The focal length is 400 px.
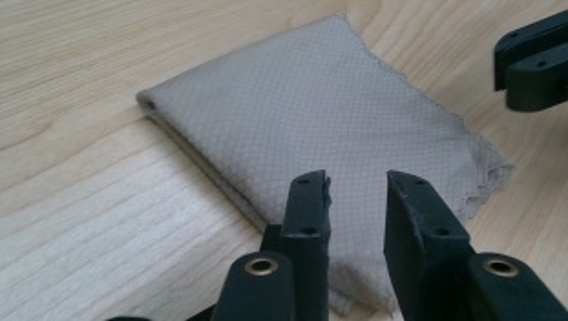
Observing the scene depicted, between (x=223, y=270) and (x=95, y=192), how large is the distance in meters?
0.05

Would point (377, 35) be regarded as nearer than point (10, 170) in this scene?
No

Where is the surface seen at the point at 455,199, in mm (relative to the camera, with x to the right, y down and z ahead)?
(81, 18, 179)

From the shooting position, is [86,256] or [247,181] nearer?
[86,256]

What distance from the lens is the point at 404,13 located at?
0.866 ft

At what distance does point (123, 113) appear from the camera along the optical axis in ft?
0.55

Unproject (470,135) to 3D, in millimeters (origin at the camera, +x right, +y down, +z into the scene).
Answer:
(101, -13, 207)

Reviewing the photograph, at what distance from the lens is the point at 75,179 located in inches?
5.72

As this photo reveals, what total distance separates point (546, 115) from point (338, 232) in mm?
179

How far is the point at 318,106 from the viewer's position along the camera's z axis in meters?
0.19

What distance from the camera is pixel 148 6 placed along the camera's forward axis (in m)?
0.21

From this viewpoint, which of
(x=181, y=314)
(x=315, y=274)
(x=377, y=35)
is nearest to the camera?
(x=315, y=274)

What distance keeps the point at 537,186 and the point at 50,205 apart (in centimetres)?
22.3

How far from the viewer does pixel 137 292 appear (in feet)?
0.42

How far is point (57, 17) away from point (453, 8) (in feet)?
0.82

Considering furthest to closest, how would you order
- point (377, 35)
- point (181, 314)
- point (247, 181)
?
point (377, 35) → point (247, 181) → point (181, 314)

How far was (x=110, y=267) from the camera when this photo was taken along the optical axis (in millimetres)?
130

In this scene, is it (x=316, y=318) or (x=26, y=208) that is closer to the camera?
(x=316, y=318)

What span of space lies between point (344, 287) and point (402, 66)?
144 mm

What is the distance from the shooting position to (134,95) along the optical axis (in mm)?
174

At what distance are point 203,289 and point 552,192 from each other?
186mm

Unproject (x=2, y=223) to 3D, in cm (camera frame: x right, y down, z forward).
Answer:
(-8.9, 2.0, 13.1)

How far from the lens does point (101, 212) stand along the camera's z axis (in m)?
0.14
